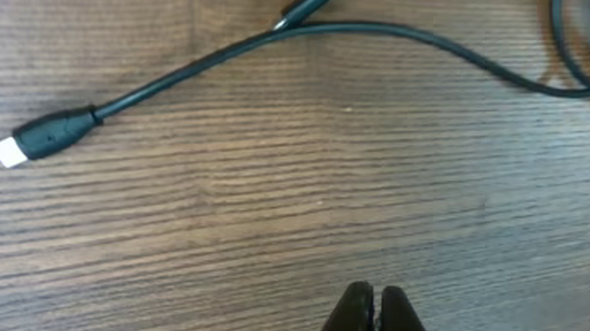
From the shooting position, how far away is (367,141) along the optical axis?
0.18 m

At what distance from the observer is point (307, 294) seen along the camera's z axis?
0.603 feet

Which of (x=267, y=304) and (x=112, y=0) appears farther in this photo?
(x=267, y=304)

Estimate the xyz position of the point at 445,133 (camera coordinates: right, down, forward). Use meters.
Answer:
(0.055, -0.012, 0.187)

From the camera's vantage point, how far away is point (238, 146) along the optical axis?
17.0cm

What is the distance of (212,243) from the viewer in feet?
0.57

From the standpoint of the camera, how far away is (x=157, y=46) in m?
0.16

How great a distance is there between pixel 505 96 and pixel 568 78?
32 millimetres

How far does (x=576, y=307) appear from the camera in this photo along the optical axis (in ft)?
0.71

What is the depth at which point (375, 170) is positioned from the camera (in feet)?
0.60

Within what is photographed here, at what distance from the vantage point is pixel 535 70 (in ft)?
0.63

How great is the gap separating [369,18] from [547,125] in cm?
8.7

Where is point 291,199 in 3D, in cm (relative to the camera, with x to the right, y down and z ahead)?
(0.0, 1.1, 17.7)

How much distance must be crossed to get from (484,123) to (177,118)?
10.9 centimetres

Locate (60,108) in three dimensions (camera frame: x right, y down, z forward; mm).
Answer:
(-64, -16, 157)

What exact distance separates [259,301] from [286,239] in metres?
0.02

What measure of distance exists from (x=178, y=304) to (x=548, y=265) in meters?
0.14

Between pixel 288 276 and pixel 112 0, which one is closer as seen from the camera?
pixel 112 0

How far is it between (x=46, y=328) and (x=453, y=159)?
0.457ft

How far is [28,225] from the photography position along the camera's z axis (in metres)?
0.16

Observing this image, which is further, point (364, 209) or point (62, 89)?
point (364, 209)
